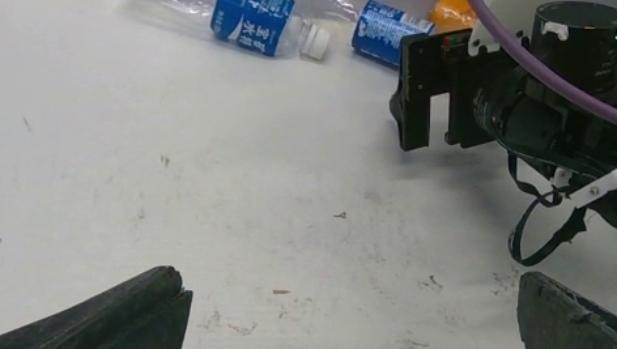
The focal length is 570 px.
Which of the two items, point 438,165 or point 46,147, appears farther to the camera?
point 438,165

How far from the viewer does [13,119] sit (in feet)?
1.637

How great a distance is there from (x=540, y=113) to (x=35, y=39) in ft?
1.510

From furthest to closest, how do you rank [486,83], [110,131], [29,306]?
[110,131] → [486,83] → [29,306]

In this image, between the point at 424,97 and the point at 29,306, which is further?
the point at 424,97

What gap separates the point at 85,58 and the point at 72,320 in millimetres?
502

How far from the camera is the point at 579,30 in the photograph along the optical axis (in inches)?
13.00

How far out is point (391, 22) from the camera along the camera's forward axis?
59.6cm

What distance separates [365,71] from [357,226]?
0.210 m

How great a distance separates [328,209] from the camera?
489mm

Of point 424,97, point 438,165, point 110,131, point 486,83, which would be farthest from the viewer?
point 438,165

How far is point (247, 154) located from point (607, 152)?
11.71 inches

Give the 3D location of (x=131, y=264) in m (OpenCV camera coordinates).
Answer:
(-0.128, 0.067, 0.426)

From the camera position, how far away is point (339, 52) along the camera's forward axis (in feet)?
2.080

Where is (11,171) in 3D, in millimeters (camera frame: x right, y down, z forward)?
(-229, -1, 465)

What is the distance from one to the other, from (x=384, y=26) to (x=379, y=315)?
0.312m

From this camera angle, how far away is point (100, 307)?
0.372 feet

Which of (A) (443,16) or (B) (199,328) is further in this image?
(A) (443,16)

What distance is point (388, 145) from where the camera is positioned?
551 mm

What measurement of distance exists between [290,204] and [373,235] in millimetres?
75

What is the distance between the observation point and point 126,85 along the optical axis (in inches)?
21.54

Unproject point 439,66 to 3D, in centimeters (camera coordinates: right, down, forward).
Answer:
(10.7, -8.7, 45.6)

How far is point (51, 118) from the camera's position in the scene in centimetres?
50.7
